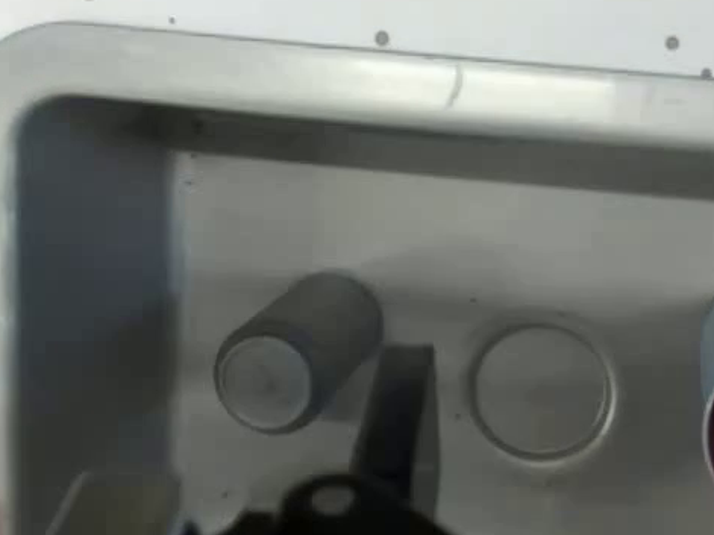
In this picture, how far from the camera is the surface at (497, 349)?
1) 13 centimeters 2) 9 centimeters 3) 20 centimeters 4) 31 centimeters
4) 31 centimeters
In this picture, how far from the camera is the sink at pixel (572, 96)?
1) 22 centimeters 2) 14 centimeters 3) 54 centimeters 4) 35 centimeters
1) 22 centimeters
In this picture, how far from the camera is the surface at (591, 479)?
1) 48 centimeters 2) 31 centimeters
2) 31 centimeters
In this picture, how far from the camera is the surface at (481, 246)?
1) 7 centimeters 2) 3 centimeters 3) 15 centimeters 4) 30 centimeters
4) 30 centimeters
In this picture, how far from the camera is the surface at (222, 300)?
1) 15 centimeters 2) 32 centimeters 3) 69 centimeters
2) 32 centimeters
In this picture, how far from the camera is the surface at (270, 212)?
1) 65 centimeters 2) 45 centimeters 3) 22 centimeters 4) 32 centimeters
4) 32 centimeters
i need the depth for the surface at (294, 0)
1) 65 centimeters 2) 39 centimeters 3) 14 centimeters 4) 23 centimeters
4) 23 centimeters
